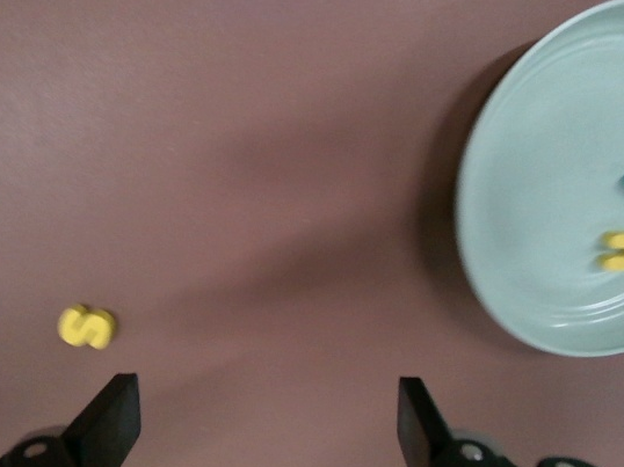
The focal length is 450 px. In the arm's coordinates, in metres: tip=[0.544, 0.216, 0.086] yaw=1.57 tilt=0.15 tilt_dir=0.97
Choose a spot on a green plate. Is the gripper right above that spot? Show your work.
Green plate: pixel (554, 176)
Spot straight below the gripper: (261, 297)
Offset right in the image: about 0.172 m
Offset up in the image: about 0.064 m
Image right, in the arm's axes = (cos(yaw), sin(yaw)) = (cos(1.57), sin(1.57)) = (0.001, 1.000)
Image up, in the arm's axes = (-sin(yaw), cos(yaw)) = (-1.000, 0.001)
Move = offset right * image right + offset up * image up = 0.172 * (0.001, 1.000) + 0.064 * (-1.000, 0.001) = (-0.064, 0.172) m
Goal = tip + move = (0.544, 0.216) + (-0.064, 0.172) = (0.480, 0.388) m
Distance to move = sqrt((-0.064)^2 + 0.172^2) = 0.184 m
Lined up (within 0.02 m)? 0.184 >= 0.02, so no
